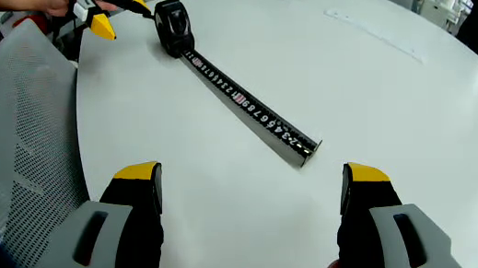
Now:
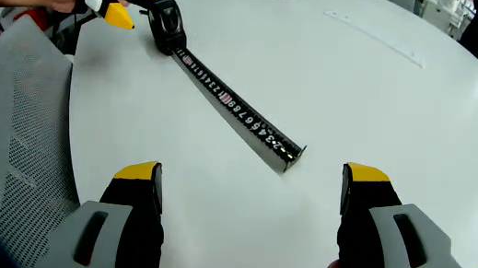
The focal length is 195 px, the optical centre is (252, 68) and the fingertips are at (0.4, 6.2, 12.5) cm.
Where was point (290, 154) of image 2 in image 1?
[307, 149]
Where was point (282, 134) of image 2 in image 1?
[297, 131]
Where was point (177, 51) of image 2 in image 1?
[185, 53]
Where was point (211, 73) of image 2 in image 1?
[223, 74]
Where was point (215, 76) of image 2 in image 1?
[228, 77]
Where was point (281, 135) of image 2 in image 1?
[296, 132]
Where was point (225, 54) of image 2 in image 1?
[233, 55]
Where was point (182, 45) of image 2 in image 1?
[191, 47]
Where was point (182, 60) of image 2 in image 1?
[192, 62]
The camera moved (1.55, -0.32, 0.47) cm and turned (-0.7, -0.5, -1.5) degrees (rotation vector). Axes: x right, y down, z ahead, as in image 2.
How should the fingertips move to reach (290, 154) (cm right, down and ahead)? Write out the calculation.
In image 1: (307, 149)
Lens distortion: too large to triangulate
Depth by eye ≈ 15.9 cm
Right of the camera ≈ 3.4 cm
Down from the camera ≈ 7.6 cm
From the fingertips = (right, down, depth) - fingertips = (3.4, 7.6, 15.9) - (0.4, 6.2, 12.5) = (3.0, 1.4, 3.4) cm
Is that point where the fingertips would close? no
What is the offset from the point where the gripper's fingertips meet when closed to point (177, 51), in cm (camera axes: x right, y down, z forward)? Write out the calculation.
In image 1: (185, 53)
Lens distortion: too large to triangulate
Depth by eye ≈ 28.7 cm
Right of the camera ≈ -11.7 cm
Down from the camera ≈ -2.7 cm
From the fingertips = (right, down, depth) - fingertips = (-11.7, -2.7, 28.7) - (0.4, 6.2, 12.5) = (-12.1, -8.9, 16.2) cm
Is that point where the fingertips would close? no
